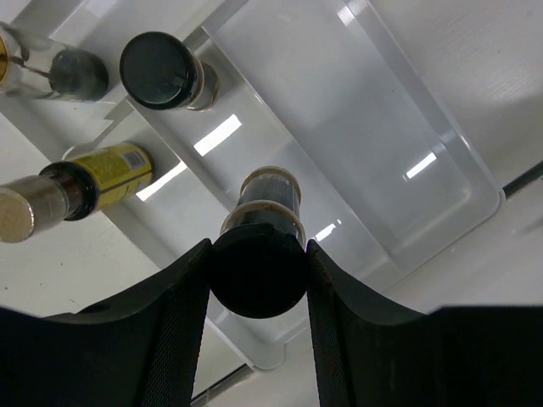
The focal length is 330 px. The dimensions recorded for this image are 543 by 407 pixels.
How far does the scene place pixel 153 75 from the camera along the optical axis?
0.181m

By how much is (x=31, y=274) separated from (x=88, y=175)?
20.4cm

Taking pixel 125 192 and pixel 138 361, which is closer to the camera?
pixel 138 361

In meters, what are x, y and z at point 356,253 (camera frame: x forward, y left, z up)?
(0.323, -0.083, -0.045)

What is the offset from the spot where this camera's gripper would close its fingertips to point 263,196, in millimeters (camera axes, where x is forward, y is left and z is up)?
(17, -2, 22)

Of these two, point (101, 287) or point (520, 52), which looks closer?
point (520, 52)

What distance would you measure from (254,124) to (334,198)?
3.90 inches

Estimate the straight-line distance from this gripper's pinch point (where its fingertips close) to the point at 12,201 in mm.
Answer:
114

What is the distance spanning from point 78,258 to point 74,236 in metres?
0.023

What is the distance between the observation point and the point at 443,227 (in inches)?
12.20

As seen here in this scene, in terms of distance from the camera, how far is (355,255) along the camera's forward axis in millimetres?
324

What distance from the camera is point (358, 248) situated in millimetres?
322

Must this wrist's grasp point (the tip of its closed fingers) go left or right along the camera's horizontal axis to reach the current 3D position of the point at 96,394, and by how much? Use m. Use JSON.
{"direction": "left", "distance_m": 0.024}

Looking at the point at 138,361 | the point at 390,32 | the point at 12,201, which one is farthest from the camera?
the point at 390,32

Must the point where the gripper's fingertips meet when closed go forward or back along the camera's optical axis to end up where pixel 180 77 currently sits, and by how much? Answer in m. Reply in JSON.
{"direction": "forward", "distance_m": 0.032}

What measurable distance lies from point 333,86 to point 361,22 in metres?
0.055

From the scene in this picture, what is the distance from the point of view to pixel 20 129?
0.259m

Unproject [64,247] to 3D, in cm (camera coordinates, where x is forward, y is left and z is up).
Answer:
(32.3, 20.3, -4.0)

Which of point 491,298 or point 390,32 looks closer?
point 390,32

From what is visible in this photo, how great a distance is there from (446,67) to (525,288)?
235 mm

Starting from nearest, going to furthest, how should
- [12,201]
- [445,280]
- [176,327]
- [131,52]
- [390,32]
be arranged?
[176,327] → [12,201] → [131,52] → [390,32] → [445,280]

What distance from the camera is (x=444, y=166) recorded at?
0.991 feet

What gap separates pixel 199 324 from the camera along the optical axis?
12.0 centimetres

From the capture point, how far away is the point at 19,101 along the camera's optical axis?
28.2 centimetres

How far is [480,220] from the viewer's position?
0.293m

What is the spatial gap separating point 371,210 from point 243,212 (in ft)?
0.636

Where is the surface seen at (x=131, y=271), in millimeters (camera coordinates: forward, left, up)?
(331, 140, -65)
